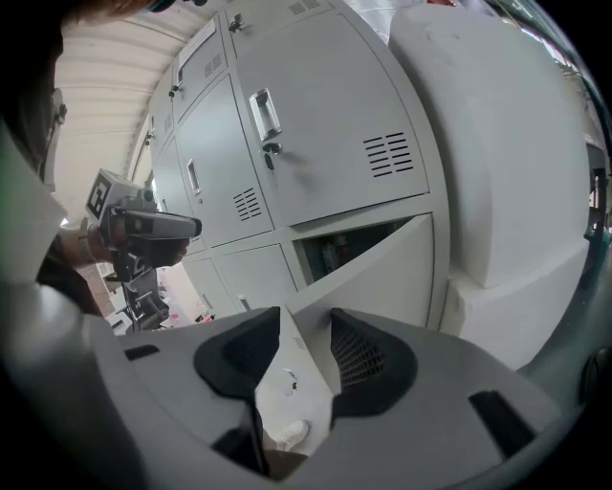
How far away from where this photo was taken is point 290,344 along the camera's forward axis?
1.451 ft

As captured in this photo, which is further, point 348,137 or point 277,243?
point 277,243

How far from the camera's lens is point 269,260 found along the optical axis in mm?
339

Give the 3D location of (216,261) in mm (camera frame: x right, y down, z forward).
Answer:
(-289, 69, 426)

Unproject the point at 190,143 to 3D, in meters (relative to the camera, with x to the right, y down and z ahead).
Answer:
(-0.339, -0.290, 0.311)

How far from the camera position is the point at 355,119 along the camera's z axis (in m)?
0.179

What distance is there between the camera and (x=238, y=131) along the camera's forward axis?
0.838 feet

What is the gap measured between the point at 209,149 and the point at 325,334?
0.449m

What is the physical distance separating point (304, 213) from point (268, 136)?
15.9 centimetres

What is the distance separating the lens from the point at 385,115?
16.2 centimetres

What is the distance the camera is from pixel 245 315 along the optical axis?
0.081 metres

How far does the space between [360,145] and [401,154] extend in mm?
64

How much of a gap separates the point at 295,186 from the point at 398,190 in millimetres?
168

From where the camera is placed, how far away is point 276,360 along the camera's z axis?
53.7 cm

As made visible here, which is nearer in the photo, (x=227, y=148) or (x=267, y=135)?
(x=267, y=135)

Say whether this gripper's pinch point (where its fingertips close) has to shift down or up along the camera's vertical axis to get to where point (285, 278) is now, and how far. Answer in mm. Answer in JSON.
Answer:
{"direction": "down", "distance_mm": 40}

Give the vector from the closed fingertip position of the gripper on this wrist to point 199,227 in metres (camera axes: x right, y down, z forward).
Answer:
(-0.135, -0.071, 0.062)

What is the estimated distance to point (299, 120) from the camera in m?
0.202

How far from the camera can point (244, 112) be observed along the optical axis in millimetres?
235

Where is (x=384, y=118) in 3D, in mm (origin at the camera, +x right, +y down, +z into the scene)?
(122, -188, 165)

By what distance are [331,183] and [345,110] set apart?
12.3 cm

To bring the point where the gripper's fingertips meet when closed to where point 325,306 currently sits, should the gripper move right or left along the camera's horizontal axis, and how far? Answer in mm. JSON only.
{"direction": "right", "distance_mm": 22}

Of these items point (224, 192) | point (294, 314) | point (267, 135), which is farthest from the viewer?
point (224, 192)

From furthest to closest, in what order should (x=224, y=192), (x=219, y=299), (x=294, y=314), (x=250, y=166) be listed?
(x=219, y=299), (x=224, y=192), (x=250, y=166), (x=294, y=314)

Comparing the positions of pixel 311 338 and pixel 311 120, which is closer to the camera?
pixel 311 338

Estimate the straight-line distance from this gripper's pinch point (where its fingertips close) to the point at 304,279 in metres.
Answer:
0.218

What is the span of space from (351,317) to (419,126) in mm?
275
